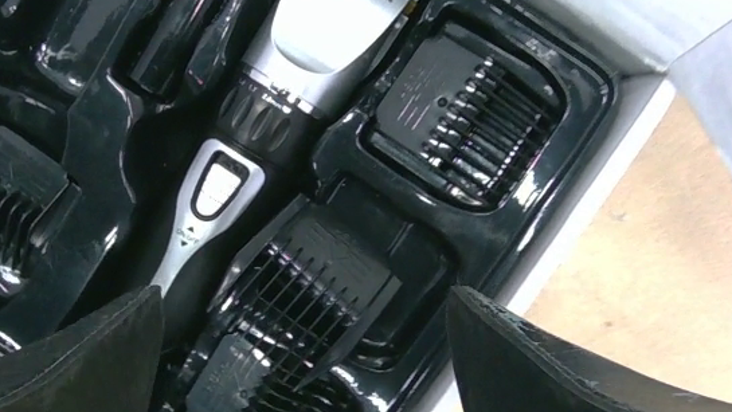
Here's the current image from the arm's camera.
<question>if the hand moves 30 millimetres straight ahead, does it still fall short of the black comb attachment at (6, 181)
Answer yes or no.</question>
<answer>yes</answer>
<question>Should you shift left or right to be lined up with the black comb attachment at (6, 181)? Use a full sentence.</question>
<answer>To reach the black comb attachment at (6, 181), the hand has to go left.</answer>
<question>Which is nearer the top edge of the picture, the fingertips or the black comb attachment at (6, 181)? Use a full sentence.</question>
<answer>The black comb attachment at (6, 181) is nearer the top of the picture than the fingertips.</answer>
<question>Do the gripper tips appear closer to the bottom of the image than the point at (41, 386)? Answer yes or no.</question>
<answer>No.</answer>
